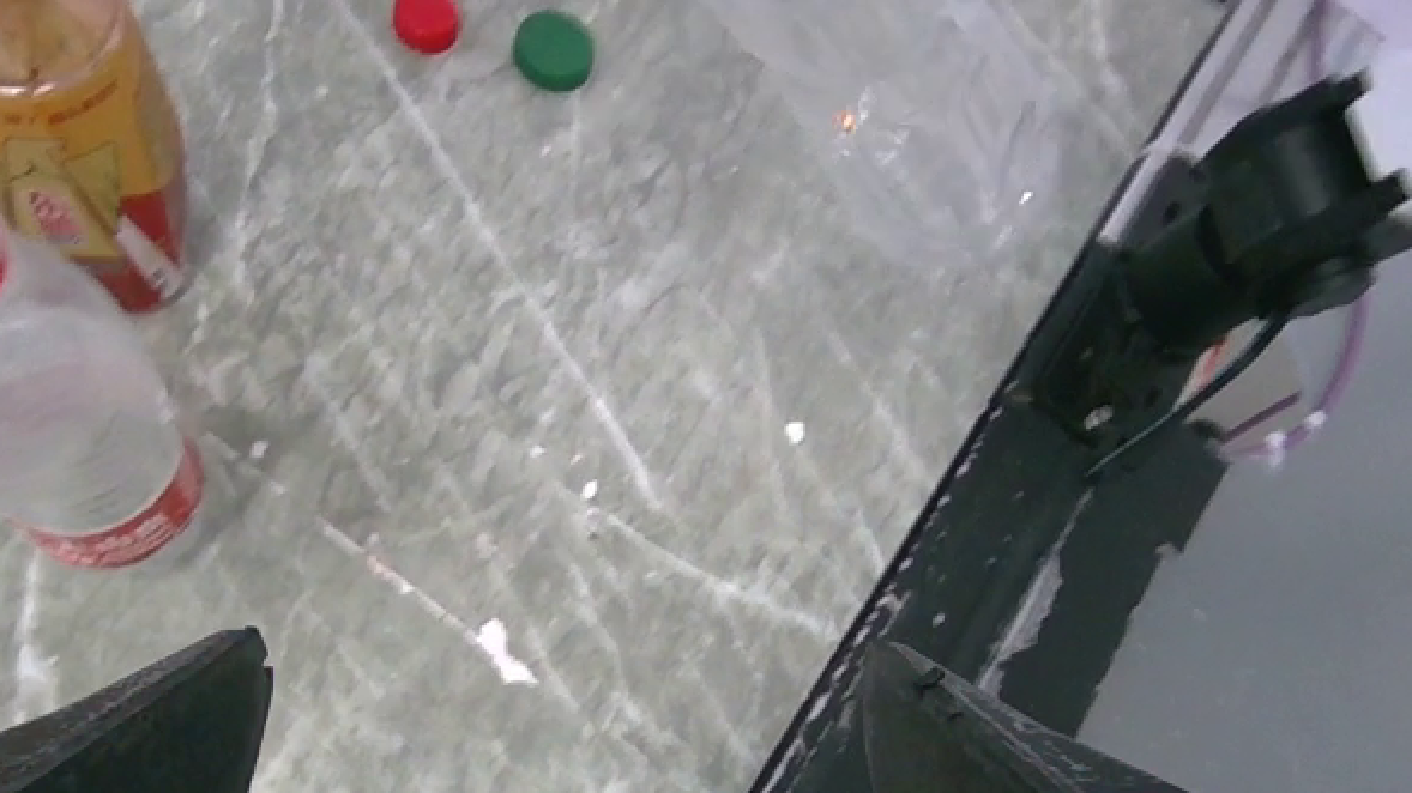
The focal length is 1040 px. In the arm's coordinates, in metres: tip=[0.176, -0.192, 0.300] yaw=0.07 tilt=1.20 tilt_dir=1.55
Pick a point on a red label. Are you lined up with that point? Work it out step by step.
Red label: at (123, 545)
Going straight down, the gripper lands at: (423, 787)
Offset right in the picture ≈ -0.109 m
Offset up in the picture ≈ 0.072 m
Picture right, in the arm's axes = (cos(yaw), sin(yaw)) = (cos(0.07), sin(0.07)) = (0.998, 0.070)
Picture up, in the arm's axes = (-sin(yaw), cos(yaw)) = (-0.070, 0.998)
Move = offset right × picture right + offset up × picture up = -0.109 × (0.998, 0.070) + 0.072 × (-0.070, 0.998) = (-0.114, 0.064) m
New position = tip + move = (0.176, -0.192) + (-0.114, 0.064) = (0.062, -0.128) m
Distance to move = √((-0.114)² + 0.064²) = 0.131 m
Lined up (within 0.02 m)? 0.131 ≥ 0.02, so no
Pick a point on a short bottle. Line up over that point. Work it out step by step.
Short bottle: at (10, 370)
Going straight down, the gripper lands at: (423, 787)
Offset right in the picture ≈ -0.114 m
Offset up in the picture ≈ 0.079 m
Picture right, in the arm's axes = (cos(yaw), sin(yaw)) = (cos(0.07), sin(0.07)) = (0.998, 0.070)
Picture up, in the arm's axes = (-sin(yaw), cos(yaw)) = (-0.070, 0.998)
Move = offset right × picture right + offset up × picture up = -0.114 × (0.998, 0.070) + 0.079 × (-0.070, 0.998) = (-0.119, 0.071) m
New position = tip + move = (0.176, -0.192) + (-0.119, 0.071) = (0.057, -0.121) m
Distance to move = √((-0.119)² + 0.071²) = 0.139 m
Already lined up (within 0.02 m)? 0.139 ≥ 0.02, so no
